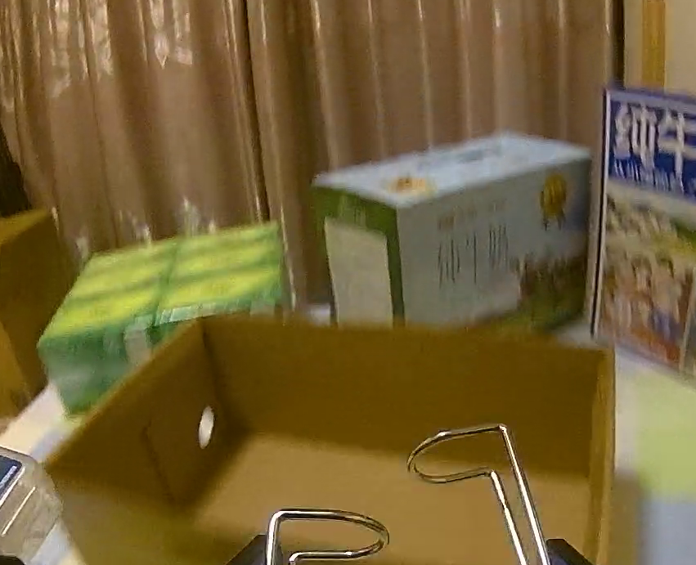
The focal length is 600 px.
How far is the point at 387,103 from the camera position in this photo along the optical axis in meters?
1.488

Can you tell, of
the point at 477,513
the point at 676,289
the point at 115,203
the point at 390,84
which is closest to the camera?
the point at 477,513

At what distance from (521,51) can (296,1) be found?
1.791 feet

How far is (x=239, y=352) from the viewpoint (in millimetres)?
504

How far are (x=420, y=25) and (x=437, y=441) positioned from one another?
113.6 centimetres

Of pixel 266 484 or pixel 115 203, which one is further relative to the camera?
pixel 115 203

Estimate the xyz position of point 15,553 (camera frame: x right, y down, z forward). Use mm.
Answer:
(-130, 95, 193)

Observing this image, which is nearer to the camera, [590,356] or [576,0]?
[590,356]

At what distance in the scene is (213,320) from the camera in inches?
19.64

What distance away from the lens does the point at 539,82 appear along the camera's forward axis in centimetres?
134.2

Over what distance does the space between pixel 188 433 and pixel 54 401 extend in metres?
0.265

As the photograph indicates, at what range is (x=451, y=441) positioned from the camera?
0.470 meters

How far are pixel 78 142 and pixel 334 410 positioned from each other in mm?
1566

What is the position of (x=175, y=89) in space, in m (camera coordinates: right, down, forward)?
(-0.470, -0.538, 1.574)

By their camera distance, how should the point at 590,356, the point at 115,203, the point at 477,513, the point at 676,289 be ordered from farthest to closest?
1. the point at 115,203
2. the point at 676,289
3. the point at 477,513
4. the point at 590,356

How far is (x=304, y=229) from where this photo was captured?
1582 millimetres

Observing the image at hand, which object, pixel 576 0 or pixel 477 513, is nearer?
pixel 477 513

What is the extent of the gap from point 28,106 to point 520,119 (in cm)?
148.7

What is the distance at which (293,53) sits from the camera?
1.439 metres

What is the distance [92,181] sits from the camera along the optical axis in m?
1.757

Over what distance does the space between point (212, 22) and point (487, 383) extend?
1.396 m

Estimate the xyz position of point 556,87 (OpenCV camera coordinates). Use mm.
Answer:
(480, -487, 1366)

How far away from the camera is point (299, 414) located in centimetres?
51.2
